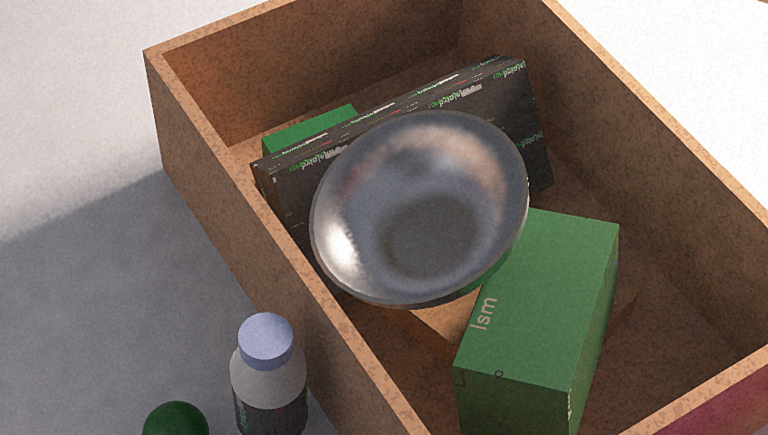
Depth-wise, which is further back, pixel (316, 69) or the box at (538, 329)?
pixel (316, 69)
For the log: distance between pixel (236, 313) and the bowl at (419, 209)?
14.6 centimeters
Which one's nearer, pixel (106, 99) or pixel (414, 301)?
pixel (414, 301)
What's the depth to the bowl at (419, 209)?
74.1 centimeters
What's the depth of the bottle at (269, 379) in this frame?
66.0 centimeters
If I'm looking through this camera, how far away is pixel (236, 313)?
79.0 centimeters
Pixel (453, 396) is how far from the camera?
75.5 centimeters
